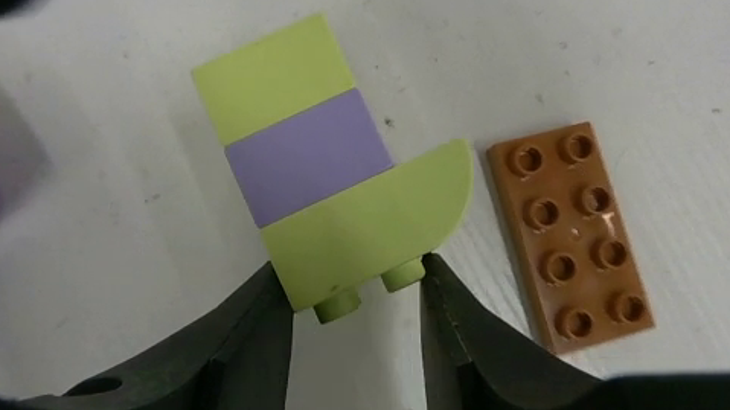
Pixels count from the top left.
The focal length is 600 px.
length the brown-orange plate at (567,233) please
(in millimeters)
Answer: 63 mm
